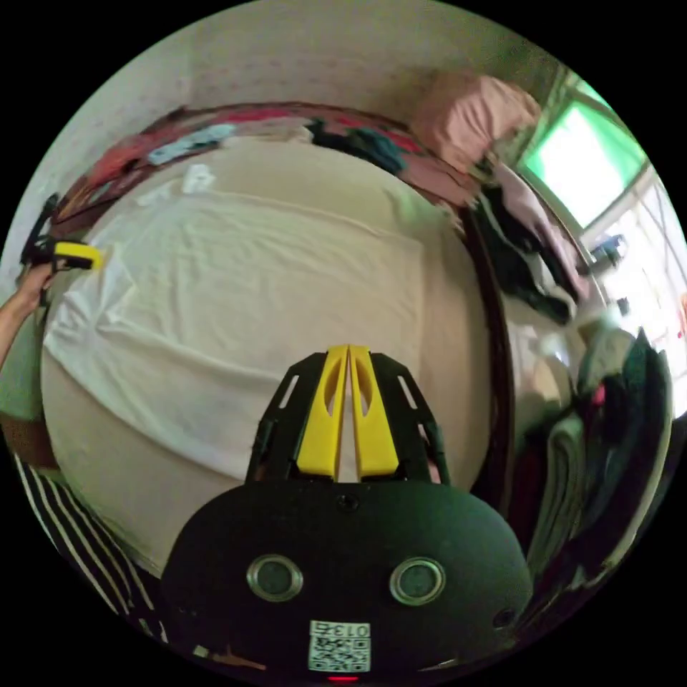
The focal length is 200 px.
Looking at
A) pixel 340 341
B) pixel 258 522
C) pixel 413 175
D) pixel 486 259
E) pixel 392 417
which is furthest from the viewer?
pixel 413 175

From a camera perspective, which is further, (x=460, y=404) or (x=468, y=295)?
(x=468, y=295)

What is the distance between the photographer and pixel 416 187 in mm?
527

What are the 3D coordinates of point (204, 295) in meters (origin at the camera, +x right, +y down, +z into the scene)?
(-0.185, -0.071, 0.220)

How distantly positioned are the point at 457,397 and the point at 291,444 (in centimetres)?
27.5

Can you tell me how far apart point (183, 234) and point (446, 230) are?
52.3cm

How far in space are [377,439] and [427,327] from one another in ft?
0.823

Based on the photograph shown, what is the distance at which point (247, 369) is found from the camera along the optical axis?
0.204m

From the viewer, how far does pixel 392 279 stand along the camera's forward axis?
0.291 m

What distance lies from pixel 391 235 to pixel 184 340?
36.0 cm

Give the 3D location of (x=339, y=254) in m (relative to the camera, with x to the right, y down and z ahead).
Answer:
(-0.009, -0.144, 0.283)

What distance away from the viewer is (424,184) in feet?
1.807

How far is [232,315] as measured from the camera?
0.727 feet

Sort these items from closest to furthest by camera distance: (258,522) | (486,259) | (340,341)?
1. (258,522)
2. (340,341)
3. (486,259)

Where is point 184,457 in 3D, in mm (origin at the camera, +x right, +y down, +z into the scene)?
(-176, 117, 159)

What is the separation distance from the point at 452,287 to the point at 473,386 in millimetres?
176

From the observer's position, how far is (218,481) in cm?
16.4

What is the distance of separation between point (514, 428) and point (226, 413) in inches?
14.68

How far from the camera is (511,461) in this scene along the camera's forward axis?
204 mm

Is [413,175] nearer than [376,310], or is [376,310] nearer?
[376,310]

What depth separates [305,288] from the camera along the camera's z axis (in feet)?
0.829

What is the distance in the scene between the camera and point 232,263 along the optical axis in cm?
24.1

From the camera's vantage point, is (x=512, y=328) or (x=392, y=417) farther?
(x=512, y=328)
